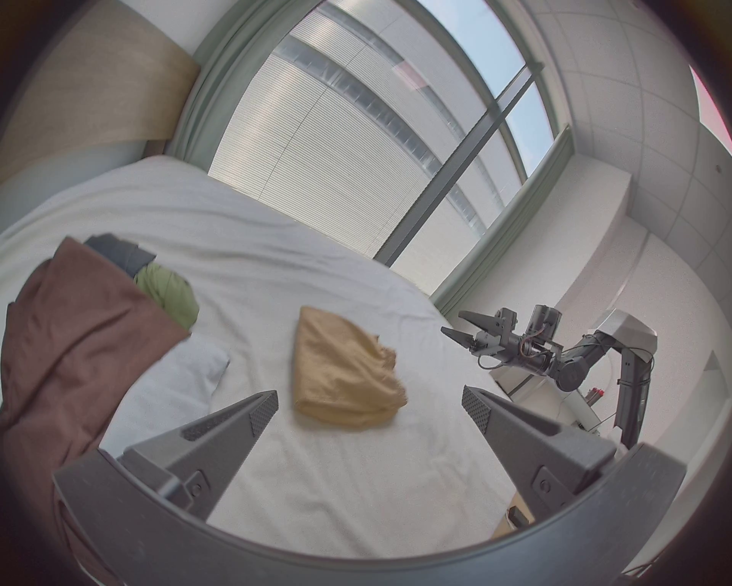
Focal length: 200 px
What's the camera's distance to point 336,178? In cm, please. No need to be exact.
114 centimetres from the camera.
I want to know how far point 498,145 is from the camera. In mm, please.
Depth: 1267 millimetres.
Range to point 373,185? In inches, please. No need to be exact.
I'd estimate 50 inches.
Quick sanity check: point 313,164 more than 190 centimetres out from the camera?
no
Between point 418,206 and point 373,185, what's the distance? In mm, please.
Roughly 404 millimetres in a straight line.
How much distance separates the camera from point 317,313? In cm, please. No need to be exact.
Estimated at 43 centimetres.
